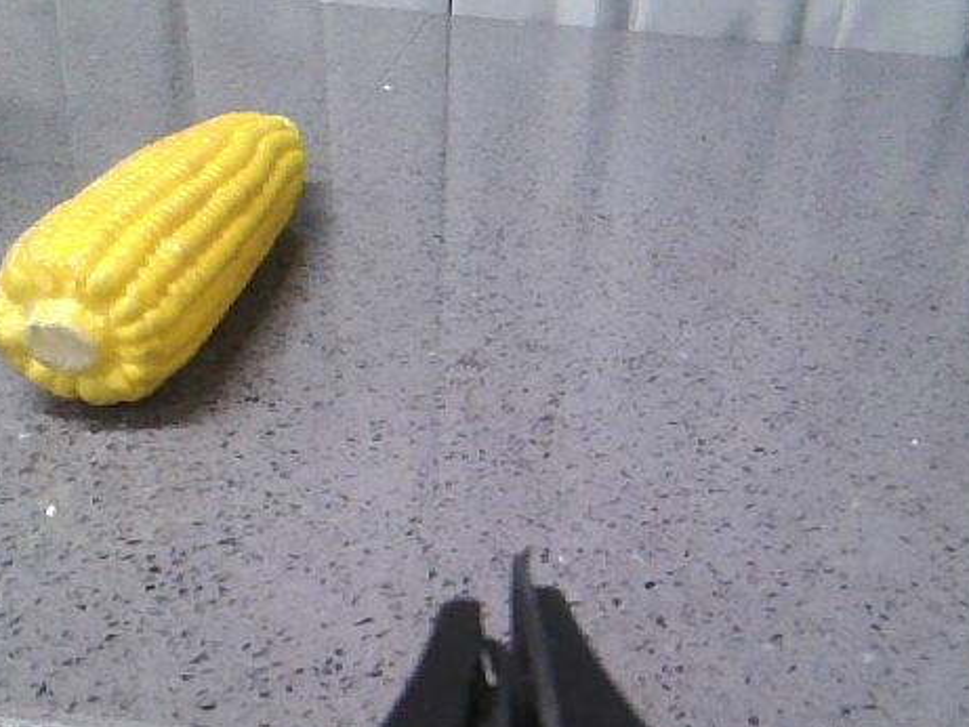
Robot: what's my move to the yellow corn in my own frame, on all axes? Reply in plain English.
In the tool frame, the yellow corn is offset from the fingertips by 9.6 cm to the left, 0.5 cm up and 14.8 cm forward.
